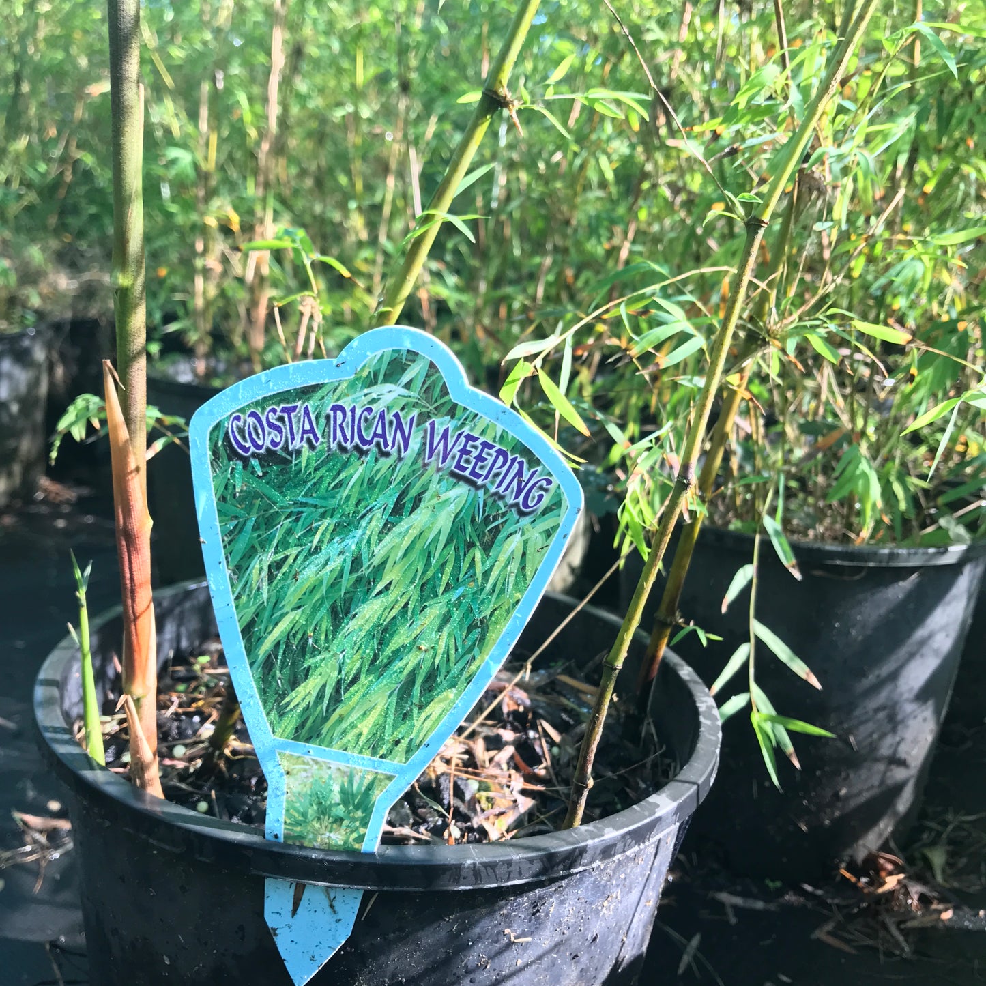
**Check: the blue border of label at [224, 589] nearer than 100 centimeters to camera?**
Yes

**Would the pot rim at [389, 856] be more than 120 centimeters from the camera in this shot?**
No

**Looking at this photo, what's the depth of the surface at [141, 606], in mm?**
I'd say 612 millimeters.

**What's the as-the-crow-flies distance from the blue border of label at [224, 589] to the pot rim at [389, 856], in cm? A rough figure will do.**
My estimate is 14 centimeters.

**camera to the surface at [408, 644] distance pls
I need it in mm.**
The depth is 584 millimeters.

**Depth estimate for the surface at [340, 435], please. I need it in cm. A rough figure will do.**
58 centimeters, roughly.

